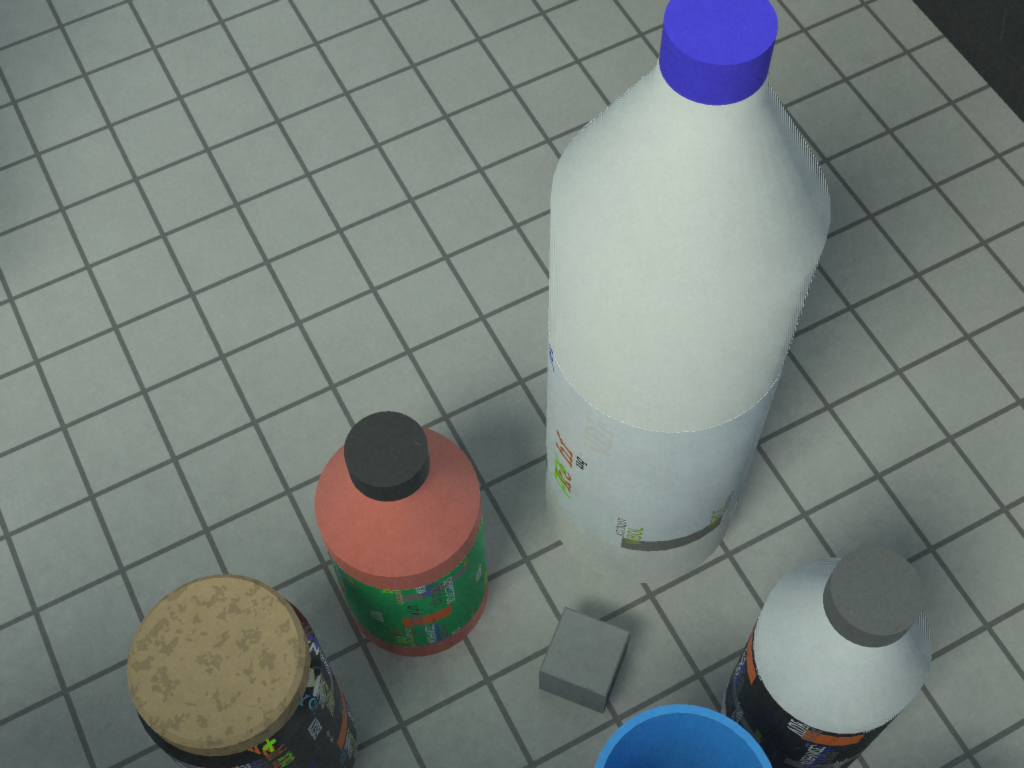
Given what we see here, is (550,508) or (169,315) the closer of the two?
(550,508)

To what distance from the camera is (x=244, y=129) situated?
0.731 meters

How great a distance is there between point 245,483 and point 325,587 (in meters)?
0.066

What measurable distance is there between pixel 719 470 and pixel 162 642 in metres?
0.213

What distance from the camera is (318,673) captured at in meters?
0.468

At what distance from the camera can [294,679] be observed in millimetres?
447

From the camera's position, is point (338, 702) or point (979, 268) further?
point (979, 268)

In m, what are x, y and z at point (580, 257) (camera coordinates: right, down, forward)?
(0.021, -0.039, 0.407)

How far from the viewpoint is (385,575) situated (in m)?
0.499

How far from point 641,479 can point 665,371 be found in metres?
0.085

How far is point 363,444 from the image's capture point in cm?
47.6

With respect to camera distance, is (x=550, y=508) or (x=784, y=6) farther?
(x=784, y=6)

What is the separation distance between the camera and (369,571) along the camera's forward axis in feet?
1.638

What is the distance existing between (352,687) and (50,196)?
0.319 metres

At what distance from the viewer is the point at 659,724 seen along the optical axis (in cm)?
47.8

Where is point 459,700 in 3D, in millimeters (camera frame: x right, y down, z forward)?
(-23, 138, 580)

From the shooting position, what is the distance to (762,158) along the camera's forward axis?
1.233 feet
